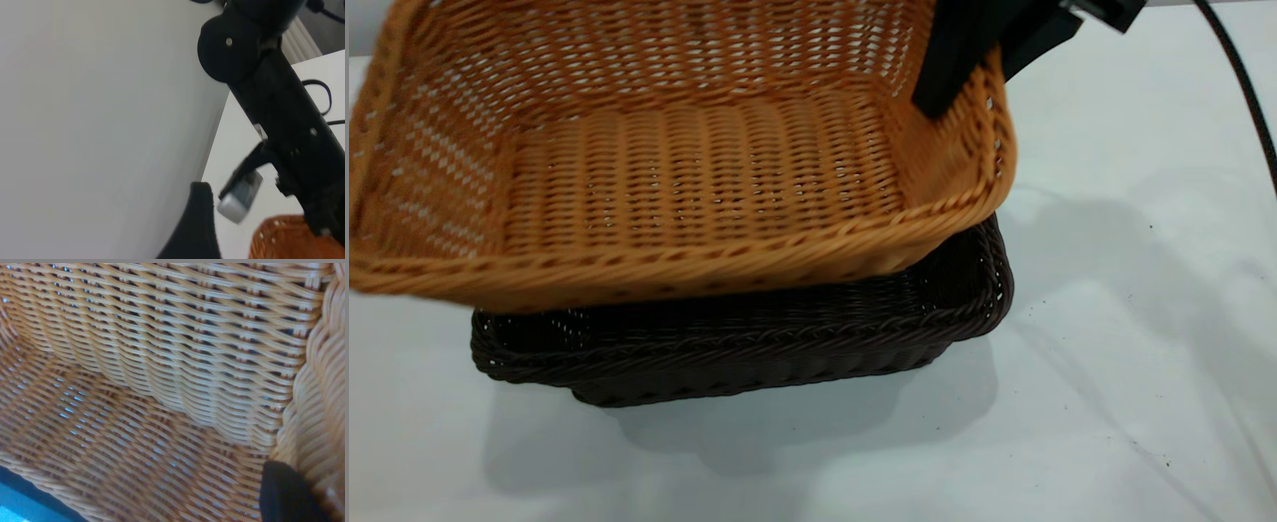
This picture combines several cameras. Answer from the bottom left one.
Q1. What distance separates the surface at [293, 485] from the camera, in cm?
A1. Roughly 10.0 cm

